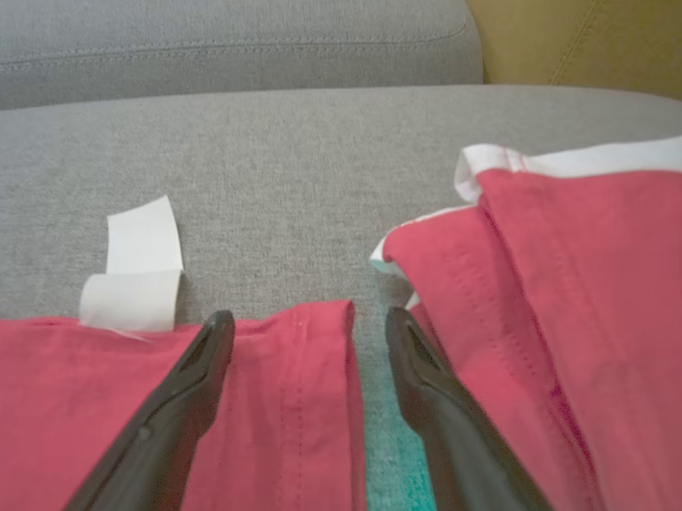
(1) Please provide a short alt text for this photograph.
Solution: Two dark gripper fingers are positioned near reddish-pink fabric on an upholstered surface.
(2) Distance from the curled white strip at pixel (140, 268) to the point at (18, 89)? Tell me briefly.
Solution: Looks like 31.4 cm.
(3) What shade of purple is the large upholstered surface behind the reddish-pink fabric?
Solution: It is grey, not purple.
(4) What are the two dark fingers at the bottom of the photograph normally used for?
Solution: They are normally used for grasping and holding objects.
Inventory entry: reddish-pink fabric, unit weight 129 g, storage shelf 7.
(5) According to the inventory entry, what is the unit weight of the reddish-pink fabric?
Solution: The recorded unit weight of the fabric is 129 g.
